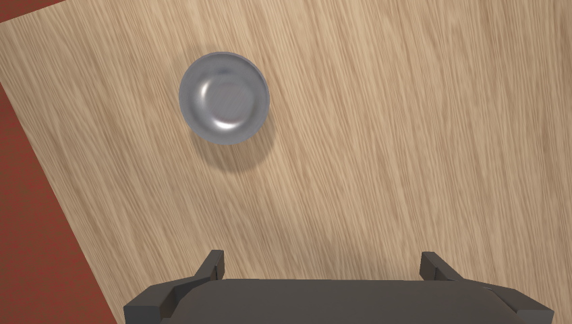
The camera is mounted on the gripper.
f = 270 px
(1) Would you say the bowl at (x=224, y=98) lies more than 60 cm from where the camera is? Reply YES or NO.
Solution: NO
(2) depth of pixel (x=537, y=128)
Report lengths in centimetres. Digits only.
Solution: 40.4
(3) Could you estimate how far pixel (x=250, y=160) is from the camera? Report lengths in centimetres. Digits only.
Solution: 41.2
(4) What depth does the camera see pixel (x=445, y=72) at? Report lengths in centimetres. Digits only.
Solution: 38.9
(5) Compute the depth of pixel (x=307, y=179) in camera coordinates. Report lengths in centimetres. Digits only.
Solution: 41.7
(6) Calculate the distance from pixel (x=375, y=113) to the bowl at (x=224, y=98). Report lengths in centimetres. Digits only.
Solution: 22.5
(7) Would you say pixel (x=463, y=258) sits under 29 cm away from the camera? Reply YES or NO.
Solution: NO
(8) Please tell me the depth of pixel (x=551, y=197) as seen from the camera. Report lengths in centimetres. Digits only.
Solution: 42.4
